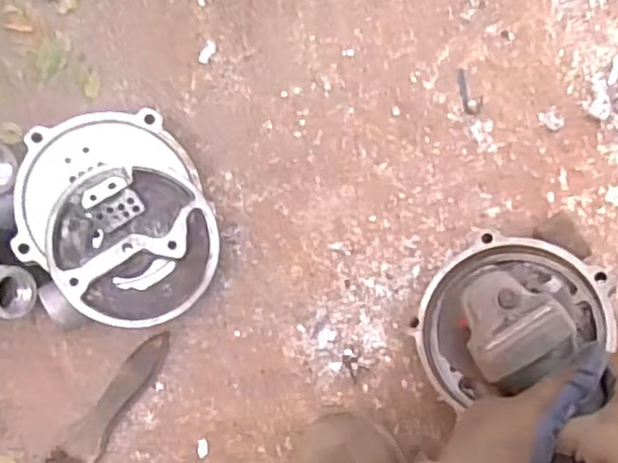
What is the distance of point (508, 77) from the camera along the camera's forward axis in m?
0.70

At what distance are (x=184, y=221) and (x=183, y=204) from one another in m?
0.02

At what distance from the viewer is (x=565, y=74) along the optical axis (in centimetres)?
69.8

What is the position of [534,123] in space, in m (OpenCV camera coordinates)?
(0.227, -0.107, 0.691)

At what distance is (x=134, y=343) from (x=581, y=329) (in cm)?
41.6

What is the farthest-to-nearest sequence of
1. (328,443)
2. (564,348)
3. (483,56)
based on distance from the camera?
(483,56), (328,443), (564,348)

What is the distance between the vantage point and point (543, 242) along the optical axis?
1.944ft

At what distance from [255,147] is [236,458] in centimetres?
30.8

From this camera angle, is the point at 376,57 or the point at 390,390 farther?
the point at 376,57

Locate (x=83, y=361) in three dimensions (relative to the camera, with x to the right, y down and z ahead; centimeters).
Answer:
(-22.1, 12.8, 66.5)

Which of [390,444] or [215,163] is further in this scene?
[215,163]

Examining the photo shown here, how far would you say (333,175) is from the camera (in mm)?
691

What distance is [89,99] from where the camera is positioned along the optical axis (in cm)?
72.6

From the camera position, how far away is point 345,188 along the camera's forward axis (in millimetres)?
688

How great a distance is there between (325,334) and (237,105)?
0.25 m

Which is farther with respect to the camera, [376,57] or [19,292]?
[376,57]

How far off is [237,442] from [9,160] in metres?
0.33

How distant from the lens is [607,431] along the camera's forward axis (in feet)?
1.35

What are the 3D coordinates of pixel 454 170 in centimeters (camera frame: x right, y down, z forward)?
(14.6, -6.0, 68.6)

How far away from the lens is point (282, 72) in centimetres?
71.5

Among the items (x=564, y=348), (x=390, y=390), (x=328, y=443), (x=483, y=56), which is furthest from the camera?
(x=483, y=56)

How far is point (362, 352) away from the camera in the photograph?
649 mm

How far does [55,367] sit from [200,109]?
29.8cm
